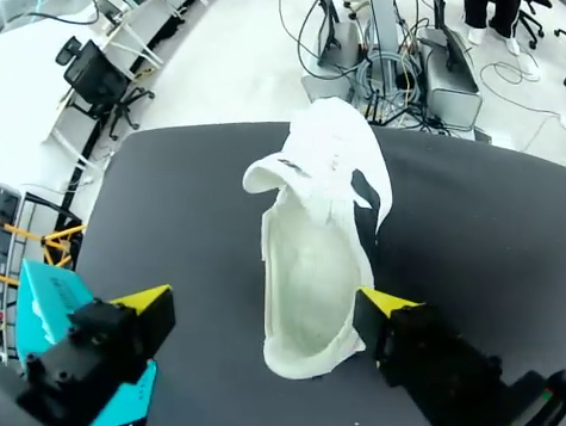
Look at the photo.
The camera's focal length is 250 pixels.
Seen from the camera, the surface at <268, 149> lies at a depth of 34.9 cm.
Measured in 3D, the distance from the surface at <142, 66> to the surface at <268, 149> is 337.4 cm.
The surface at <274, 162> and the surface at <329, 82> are 91.9 cm apart.
